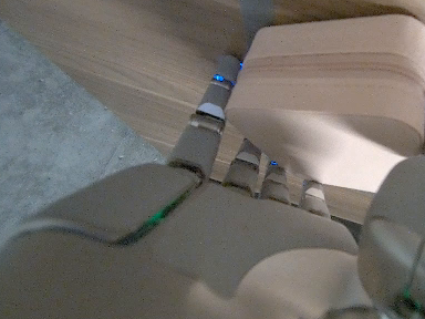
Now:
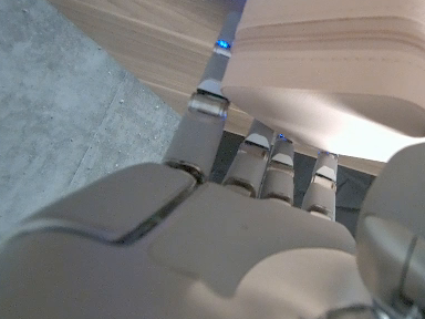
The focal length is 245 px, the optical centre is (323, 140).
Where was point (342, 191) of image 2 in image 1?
hidden
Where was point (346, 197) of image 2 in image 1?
hidden
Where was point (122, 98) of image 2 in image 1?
[121, 154]
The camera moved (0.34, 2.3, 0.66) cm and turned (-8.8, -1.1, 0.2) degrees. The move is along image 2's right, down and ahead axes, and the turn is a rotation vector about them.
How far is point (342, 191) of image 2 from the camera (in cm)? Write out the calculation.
Same point in image 1: hidden, so can't triangulate
Depth by eye: about 65.0 cm
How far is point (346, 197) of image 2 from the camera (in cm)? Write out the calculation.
Same point in image 1: hidden, so can't triangulate
Depth by eye: about 64.8 cm
